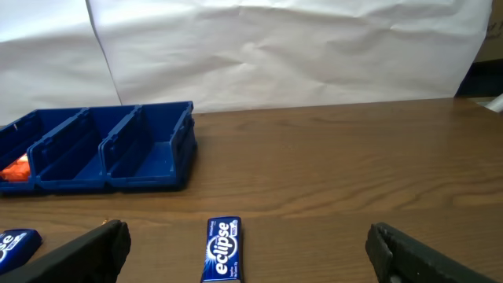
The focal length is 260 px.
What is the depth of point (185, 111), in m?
0.423
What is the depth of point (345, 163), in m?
0.414
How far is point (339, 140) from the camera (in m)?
0.479
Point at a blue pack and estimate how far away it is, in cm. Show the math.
Position in the image: (224, 243)
Edges: (206, 249), (241, 248)
Apparent span = sqrt((241 - 206)**2 + (249 - 248)**2) = 35 px
Actual span ~ 3.6 cm
Depth = focal length * actual span / apparent span = 260 * 3.6 / 35 = 26.7 cm
